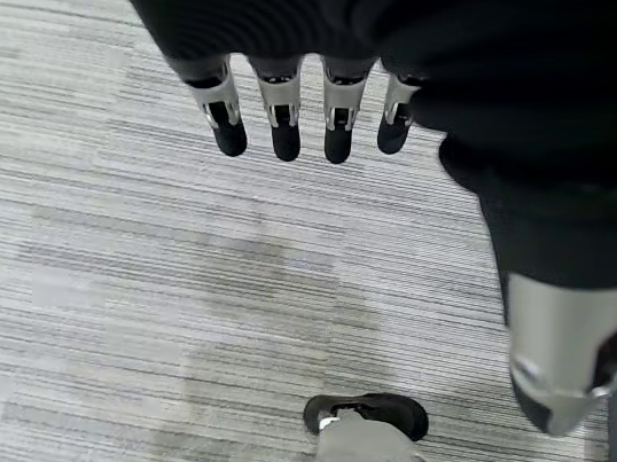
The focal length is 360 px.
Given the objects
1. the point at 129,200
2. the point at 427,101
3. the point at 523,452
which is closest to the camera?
the point at 427,101

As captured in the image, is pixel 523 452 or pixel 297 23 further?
pixel 523 452

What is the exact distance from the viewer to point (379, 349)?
57.7cm

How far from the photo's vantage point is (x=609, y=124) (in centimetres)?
5.3

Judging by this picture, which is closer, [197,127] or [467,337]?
[467,337]

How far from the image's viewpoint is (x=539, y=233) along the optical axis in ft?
0.22

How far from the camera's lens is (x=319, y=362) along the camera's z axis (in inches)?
22.53

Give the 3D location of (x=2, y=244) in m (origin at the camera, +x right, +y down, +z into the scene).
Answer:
(-0.510, 0.023, 0.635)

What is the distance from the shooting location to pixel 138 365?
1.887 feet

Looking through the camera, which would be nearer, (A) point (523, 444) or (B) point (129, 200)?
(A) point (523, 444)

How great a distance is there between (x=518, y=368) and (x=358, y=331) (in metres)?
0.54

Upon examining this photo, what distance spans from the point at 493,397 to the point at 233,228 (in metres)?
0.52

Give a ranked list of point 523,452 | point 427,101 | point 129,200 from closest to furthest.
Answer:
point 427,101 → point 523,452 → point 129,200

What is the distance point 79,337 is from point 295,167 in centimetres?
44.9

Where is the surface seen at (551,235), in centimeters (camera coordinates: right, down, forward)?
(4.6, 0.1, 6.6)

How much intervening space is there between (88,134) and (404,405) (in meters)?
0.73

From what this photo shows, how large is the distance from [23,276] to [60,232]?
0.289 feet

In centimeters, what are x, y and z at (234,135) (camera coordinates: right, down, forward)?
(-3.9, -5.1, 19.5)

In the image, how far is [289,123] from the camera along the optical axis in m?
0.18

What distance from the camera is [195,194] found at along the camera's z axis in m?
0.66

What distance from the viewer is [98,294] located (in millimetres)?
609

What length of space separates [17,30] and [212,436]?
881mm

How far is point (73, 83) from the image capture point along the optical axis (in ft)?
2.41
